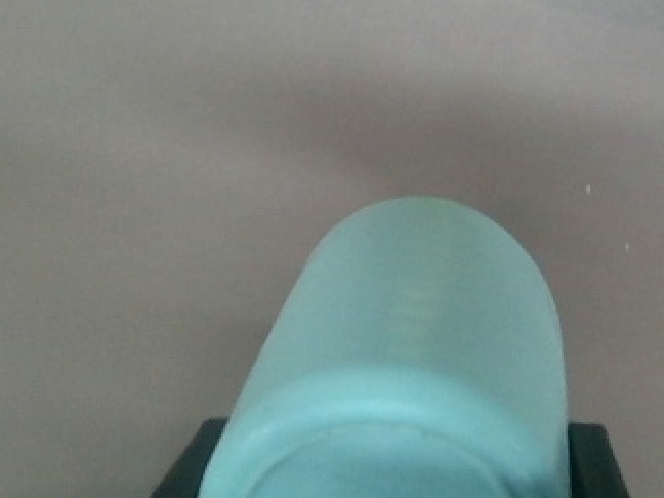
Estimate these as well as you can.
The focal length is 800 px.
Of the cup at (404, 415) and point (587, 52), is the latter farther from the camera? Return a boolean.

True

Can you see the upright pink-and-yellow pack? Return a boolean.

False

